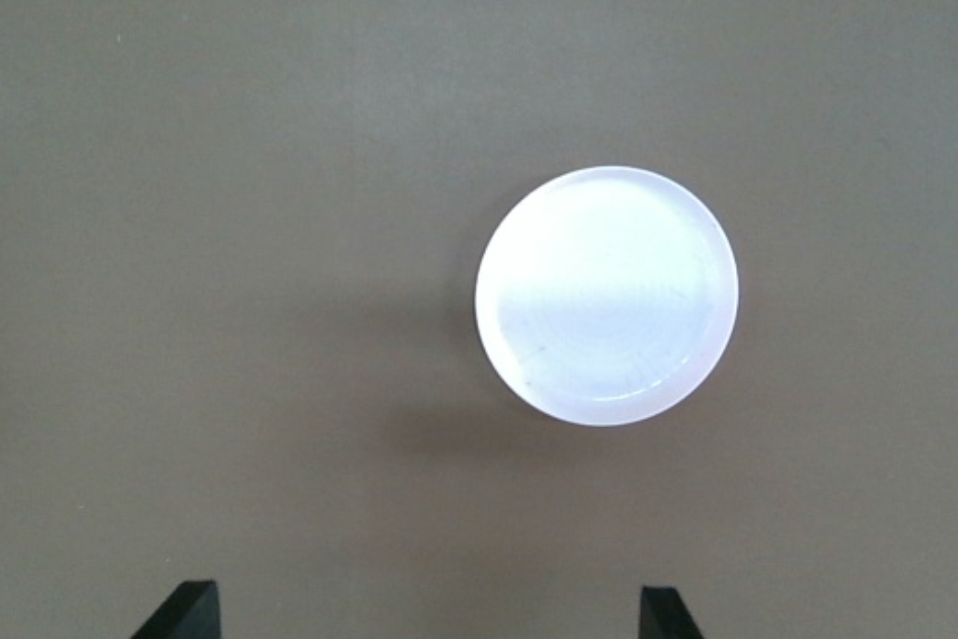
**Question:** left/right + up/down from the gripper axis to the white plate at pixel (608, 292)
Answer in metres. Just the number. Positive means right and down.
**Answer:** 0.104, -0.055

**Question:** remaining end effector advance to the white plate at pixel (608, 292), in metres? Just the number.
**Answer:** 0.355

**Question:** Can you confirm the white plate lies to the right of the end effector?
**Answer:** Yes.

